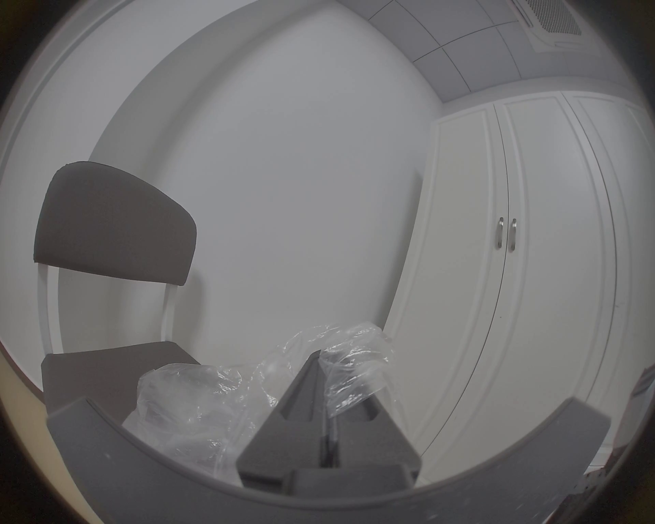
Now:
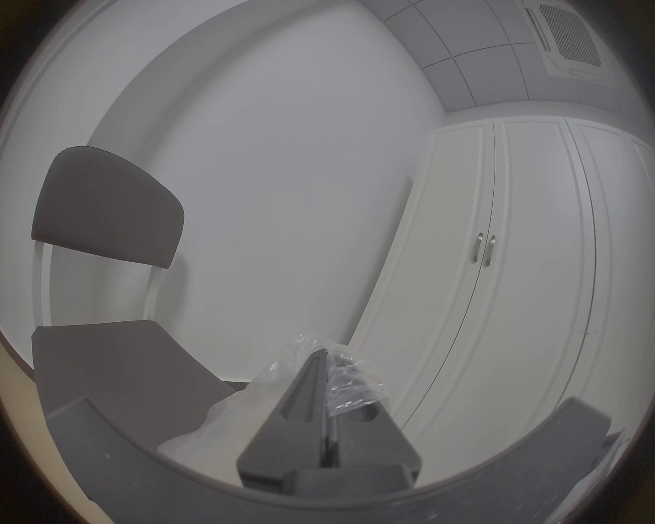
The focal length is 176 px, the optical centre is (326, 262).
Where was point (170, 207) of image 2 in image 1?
[181, 221]
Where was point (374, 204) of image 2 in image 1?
[386, 202]
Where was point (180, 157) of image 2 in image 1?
[186, 171]
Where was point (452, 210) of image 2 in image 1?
[468, 198]
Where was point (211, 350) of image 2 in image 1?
[234, 367]
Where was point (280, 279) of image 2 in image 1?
[300, 287]
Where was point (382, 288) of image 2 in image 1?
[406, 287]
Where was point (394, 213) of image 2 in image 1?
[407, 210]
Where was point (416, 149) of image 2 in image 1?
[419, 143]
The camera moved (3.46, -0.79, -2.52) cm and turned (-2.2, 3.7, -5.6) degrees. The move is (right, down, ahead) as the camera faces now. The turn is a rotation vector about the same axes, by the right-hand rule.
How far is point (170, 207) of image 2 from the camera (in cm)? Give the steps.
In image 1: (181, 221)
Lens distortion: too large to triangulate
Estimated depth ≈ 34.7 cm
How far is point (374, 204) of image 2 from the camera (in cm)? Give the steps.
In image 1: (386, 202)
Lens distortion: small
Corrected for the turn = (386, 202) rotated by (2.2, -3.7, 5.6) degrees = (380, 201)
Parallax in x = 380 − 374 = 6 px, too small to triangulate
Estimated depth ≈ 97.3 cm
